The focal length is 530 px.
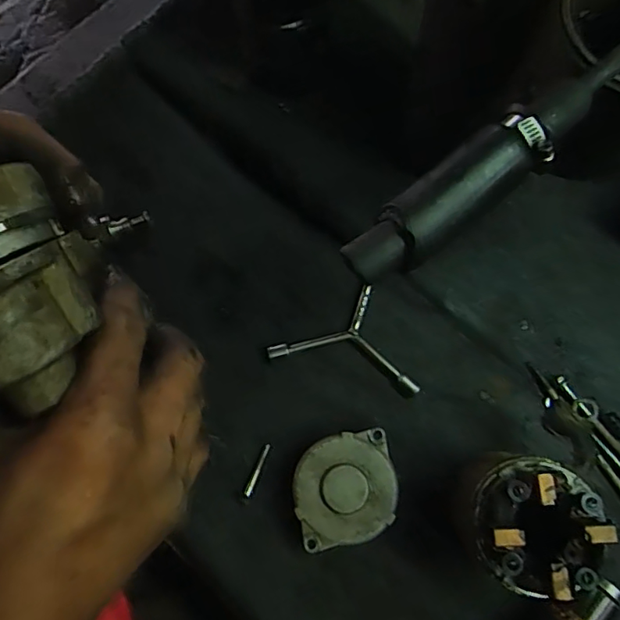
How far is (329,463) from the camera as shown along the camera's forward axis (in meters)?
0.398

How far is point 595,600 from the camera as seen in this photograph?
365 mm

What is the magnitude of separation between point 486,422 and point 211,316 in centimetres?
24.2

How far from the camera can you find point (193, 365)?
233mm

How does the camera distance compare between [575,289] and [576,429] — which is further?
[575,289]

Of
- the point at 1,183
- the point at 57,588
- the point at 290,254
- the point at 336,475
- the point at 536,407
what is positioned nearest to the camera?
the point at 57,588

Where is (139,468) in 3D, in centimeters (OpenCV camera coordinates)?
(-6.0, 5.6, 18.7)

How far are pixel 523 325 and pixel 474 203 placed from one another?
0.867 feet

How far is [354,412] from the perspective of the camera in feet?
1.437

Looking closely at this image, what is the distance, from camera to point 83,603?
18.1cm

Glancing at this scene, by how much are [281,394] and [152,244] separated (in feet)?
0.579

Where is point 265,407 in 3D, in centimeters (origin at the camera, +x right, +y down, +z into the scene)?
(-3.6, 8.0, 44.1)

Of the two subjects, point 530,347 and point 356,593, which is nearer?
point 356,593

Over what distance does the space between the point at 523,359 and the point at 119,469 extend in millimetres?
358

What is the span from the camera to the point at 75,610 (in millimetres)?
179

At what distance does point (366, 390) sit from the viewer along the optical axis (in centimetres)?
44.2

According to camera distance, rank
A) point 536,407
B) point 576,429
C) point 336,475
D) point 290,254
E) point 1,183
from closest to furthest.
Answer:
point 1,183 < point 576,429 < point 336,475 < point 536,407 < point 290,254

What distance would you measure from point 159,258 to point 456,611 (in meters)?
0.365

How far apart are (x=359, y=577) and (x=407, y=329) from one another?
0.198 meters

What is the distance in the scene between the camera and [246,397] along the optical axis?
442mm

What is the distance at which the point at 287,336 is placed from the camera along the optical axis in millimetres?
452

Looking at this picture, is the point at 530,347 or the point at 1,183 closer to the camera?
the point at 1,183

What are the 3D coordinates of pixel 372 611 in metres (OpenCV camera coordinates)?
(0.046, 0.223, 0.394)
